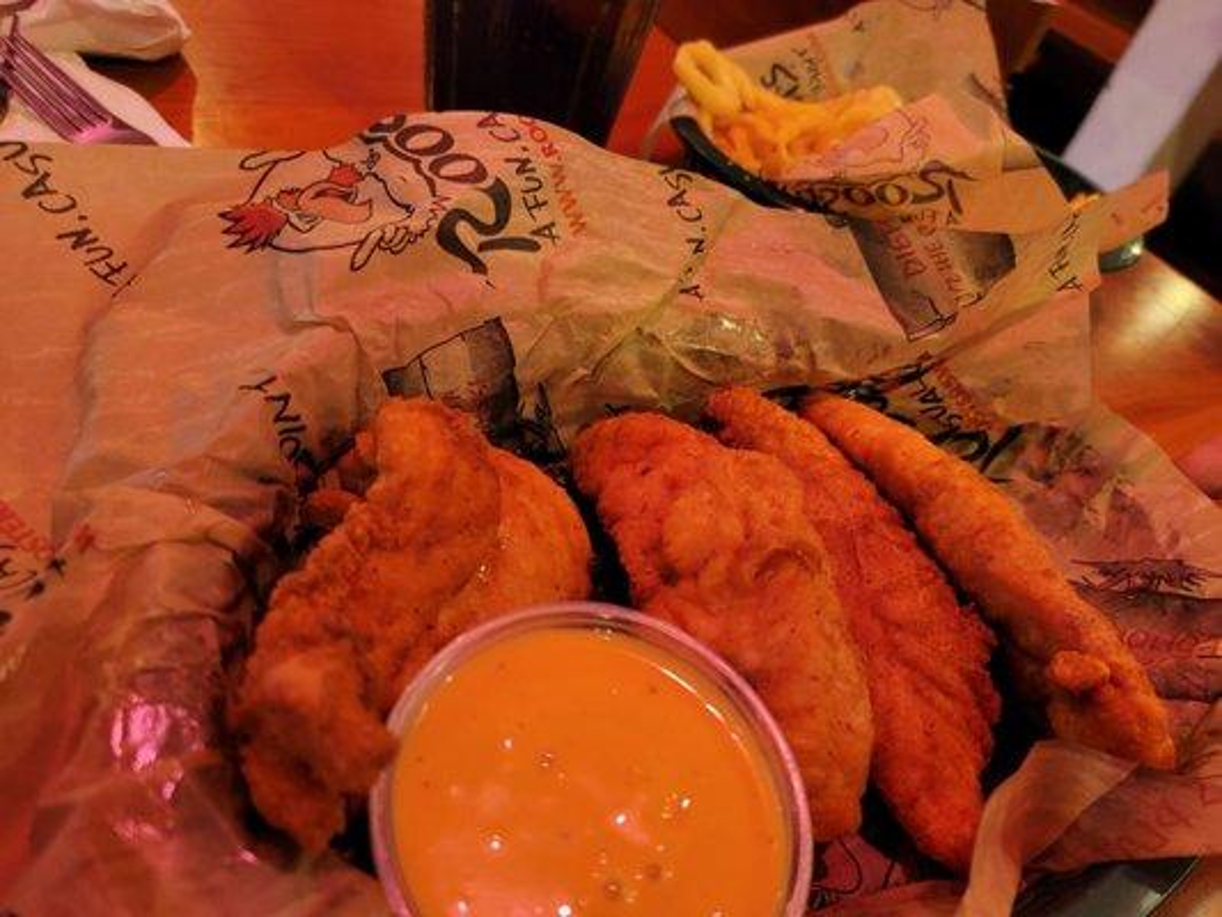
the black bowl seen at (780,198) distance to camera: 678 millimetres
